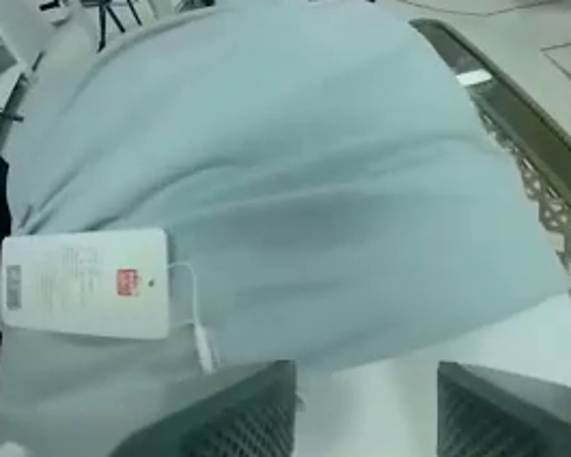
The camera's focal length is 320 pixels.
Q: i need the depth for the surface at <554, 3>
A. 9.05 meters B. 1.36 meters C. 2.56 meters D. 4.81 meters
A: B
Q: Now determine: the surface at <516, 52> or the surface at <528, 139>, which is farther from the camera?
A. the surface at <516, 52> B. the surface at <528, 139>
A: A
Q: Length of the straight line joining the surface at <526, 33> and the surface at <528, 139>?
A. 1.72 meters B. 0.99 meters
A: A
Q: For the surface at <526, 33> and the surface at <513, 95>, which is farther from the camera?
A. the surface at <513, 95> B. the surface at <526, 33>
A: B
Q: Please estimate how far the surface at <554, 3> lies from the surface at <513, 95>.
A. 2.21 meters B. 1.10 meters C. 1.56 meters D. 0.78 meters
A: A
